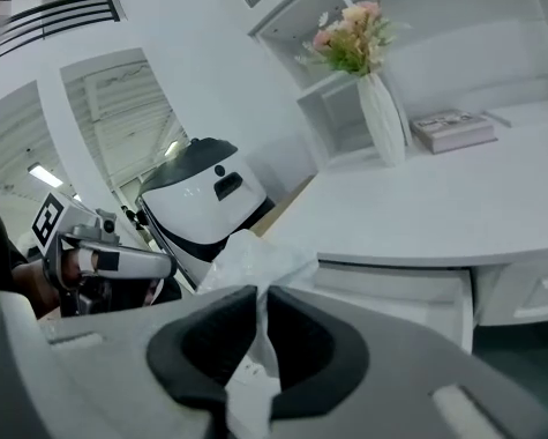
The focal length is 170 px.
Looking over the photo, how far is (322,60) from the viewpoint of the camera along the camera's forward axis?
291 millimetres

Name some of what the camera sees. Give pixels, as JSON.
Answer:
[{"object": "paper", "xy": [253, 266]}]

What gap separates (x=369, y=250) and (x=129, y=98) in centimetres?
347.0

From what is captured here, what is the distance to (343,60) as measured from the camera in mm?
266

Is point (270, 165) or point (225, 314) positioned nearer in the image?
point (225, 314)

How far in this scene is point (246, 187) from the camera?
0.865 meters

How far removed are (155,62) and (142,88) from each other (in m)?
1.381

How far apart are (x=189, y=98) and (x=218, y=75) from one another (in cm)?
40.0

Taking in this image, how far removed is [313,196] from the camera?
45.2 cm

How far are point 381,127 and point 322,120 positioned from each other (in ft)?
1.069

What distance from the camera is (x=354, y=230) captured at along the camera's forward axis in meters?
0.278

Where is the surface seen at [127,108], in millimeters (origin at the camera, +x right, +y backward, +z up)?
(-2463, -2001, 1833)

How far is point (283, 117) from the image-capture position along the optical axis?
81.6cm

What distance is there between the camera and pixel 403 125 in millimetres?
367

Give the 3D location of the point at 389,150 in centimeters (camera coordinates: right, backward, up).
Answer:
(27.5, -35.4, 15.5)

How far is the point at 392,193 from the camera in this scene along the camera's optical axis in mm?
298

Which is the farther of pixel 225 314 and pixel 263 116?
pixel 263 116

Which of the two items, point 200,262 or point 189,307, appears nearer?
point 189,307
